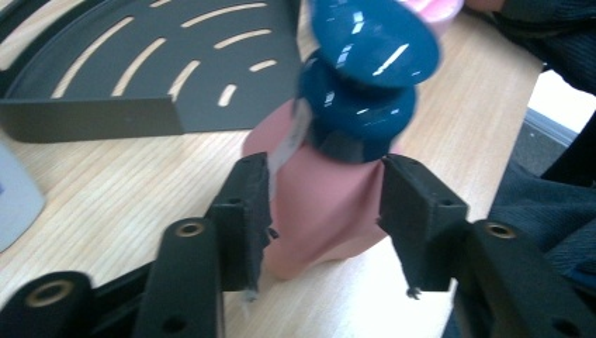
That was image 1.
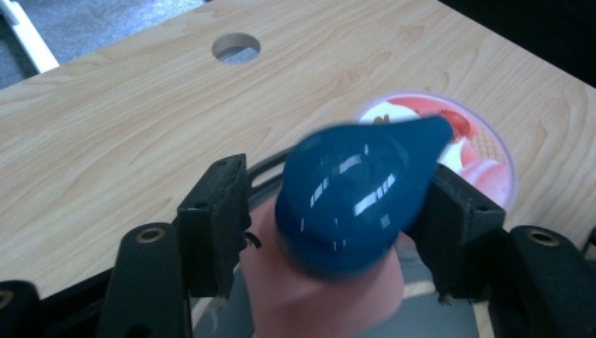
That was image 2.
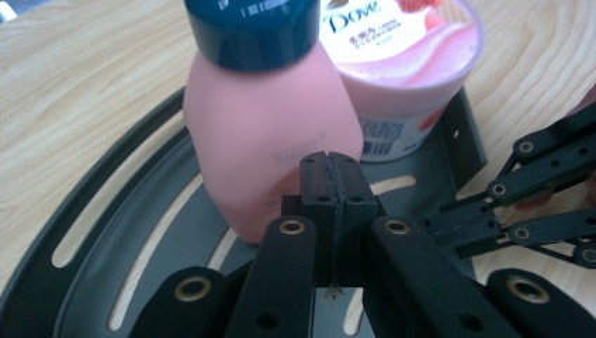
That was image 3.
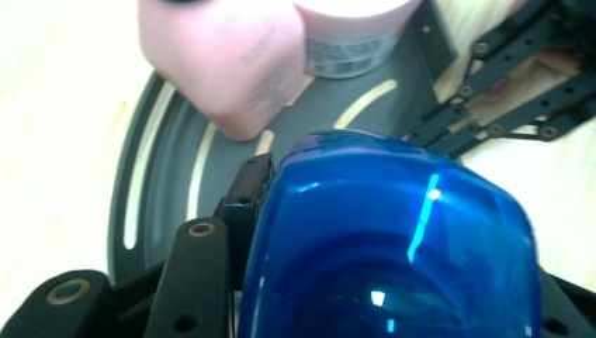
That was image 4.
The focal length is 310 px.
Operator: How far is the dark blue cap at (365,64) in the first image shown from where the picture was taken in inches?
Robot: 3.1
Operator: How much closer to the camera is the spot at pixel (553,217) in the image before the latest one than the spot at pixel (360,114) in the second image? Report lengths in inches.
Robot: 2.1
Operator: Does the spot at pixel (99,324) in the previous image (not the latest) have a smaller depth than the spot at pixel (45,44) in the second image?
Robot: yes
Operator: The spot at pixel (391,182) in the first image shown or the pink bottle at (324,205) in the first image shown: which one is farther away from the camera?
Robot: pink bottle at (324,205) in the first image shown
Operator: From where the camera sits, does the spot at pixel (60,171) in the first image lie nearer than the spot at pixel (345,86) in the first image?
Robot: no
